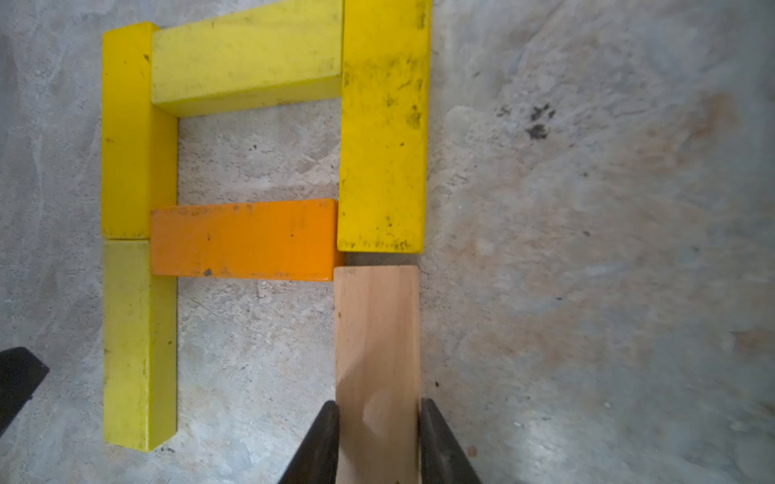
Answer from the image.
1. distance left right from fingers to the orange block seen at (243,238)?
It comes to 5.3 centimetres left.
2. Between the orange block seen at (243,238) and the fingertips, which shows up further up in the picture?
In the picture, the orange block seen at (243,238) appears further up.
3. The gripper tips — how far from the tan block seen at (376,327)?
About 2.8 centimetres straight-line.
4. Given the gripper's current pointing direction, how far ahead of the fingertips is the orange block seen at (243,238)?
3.7 centimetres or so.
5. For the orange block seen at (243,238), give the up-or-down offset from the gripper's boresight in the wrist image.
Roughly 4.5 centimetres up.
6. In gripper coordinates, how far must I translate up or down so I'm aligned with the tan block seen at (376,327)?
Shift 2.6 centimetres up.
